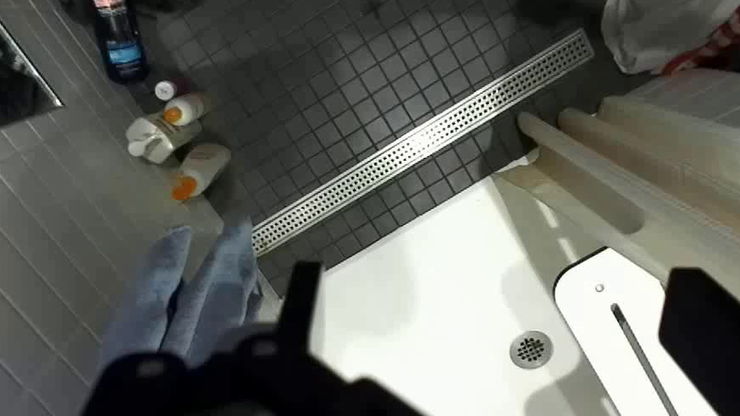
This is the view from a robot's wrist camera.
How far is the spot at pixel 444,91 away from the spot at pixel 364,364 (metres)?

approximately 0.749 metres

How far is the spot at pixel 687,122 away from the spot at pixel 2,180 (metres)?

approximately 1.060 metres

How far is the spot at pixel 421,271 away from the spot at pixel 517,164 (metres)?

approximately 0.358 metres

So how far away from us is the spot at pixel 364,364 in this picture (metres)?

approximately 1.655 metres

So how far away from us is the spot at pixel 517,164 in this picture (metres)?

approximately 1.464 metres

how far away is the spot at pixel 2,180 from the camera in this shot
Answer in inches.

approximately 32.9 inches

